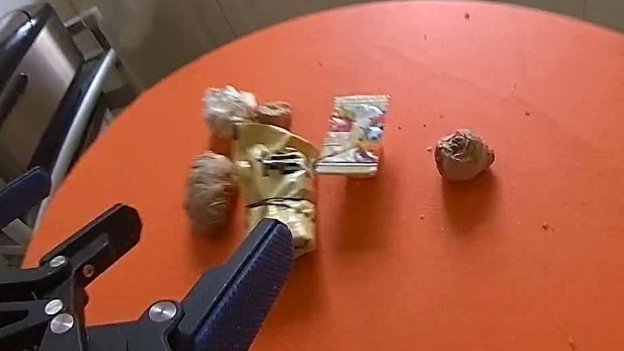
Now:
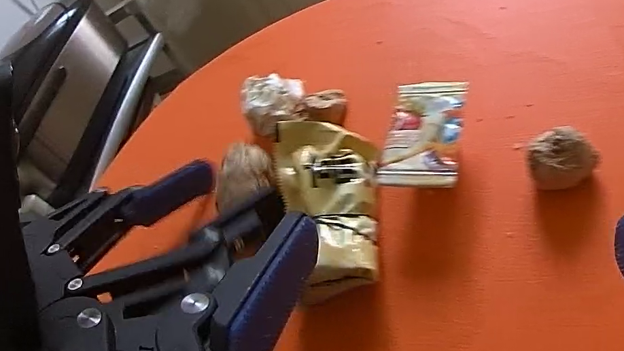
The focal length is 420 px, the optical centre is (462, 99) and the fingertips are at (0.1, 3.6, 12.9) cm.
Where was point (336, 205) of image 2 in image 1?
[282, 190]
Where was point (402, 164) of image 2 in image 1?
[335, 158]
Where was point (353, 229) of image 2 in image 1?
[296, 209]
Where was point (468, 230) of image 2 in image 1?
[387, 211]
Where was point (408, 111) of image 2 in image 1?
[342, 117]
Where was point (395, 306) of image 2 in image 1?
[328, 272]
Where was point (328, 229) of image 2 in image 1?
[276, 209]
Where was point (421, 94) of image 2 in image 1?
[353, 104]
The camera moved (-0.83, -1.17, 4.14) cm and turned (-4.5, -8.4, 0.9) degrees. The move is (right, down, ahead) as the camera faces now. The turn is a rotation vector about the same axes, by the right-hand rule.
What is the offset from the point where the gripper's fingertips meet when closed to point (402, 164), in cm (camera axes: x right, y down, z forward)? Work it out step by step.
Same point in image 1: (335, 158)
Lens distortion: small
Without the rotation = (335, 158) rotated by (4.5, 8.4, -0.9) degrees = (401, 125)
Disparity in y = 125 - 164 = -39 px
Pixels from centre = 125 - 99 = 26 px
Depth = (focal length · move down - pixels from centre · move ahead) / disparity = (420 · (-1.17) - 26 · 4.14) / (-39) = (-491.4 - 107.64) / (-39) = -599.04 / (-39) = 15.4 cm
Right of the camera = (x - centre x) · depth / focal length = (402 - 462) · 15.4 / 420 = -2.2 cm
Down from the camera = (y - centre y) · depth / focal length = (164 - 99) · 15.4 / 420 = 2.4 cm
Offset = (right, down, depth) - fingertips = (-2.2, 2.4, 15.4) - (0.1, 3.6, 12.9) = (-2.3, -1.2, 2.5) cm
Between the fingers? no
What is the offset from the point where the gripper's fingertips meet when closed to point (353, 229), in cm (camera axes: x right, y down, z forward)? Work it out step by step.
Same point in image 1: (296, 209)
Lens distortion: large, but it mostly cancels out here
Without the rotation = (296, 209) rotated by (4.5, 8.4, -0.9) degrees = (367, 172)
Disparity in y = 172 - 229 = -57 px
Pixels from centre = 172 - 99 = 73 px
Depth = (focal length · move down - pixels from centre · move ahead) / disparity = (420 · (-1.17) - 73 · 4.14) / (-57) = (-491.4 - 302.22) / (-57) = -793.62 / (-57) = 13.9 cm
Right of the camera ≈ -3.8 cm
Down from the camera ≈ 4.6 cm
Offset = (right, down, depth) - fingertips = (-3.8, 4.6, 13.9) - (0.1, 3.6, 12.9) = (-3.9, 1.0, 1.0) cm
Between the fingers? maybe
